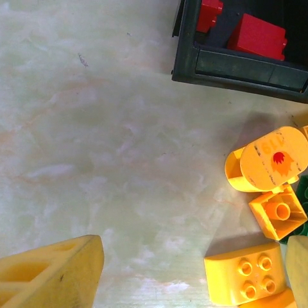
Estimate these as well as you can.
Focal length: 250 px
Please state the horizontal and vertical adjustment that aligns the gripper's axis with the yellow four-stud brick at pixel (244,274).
Right by 3.5 centimeters, down by 8.8 centimeters
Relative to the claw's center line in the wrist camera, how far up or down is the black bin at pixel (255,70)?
Up by 3.5 centimeters
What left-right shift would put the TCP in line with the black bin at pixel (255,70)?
Right by 4.5 centimeters
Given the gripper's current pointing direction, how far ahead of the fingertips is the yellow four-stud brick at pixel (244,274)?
4.5 centimeters
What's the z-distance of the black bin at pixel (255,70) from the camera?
19.0 centimeters
